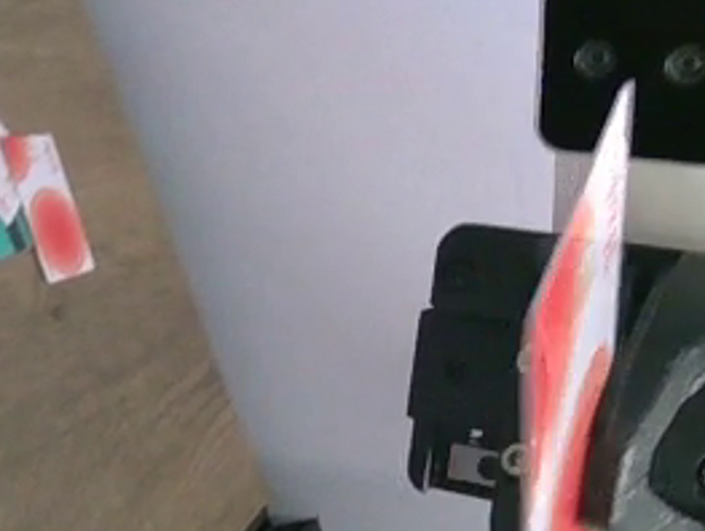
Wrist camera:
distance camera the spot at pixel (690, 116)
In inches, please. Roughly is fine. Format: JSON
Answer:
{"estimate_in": 9}
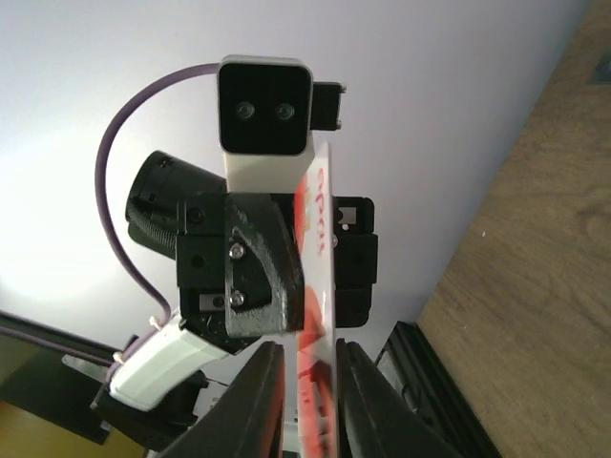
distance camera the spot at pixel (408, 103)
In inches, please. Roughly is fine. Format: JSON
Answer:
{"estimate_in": 26}
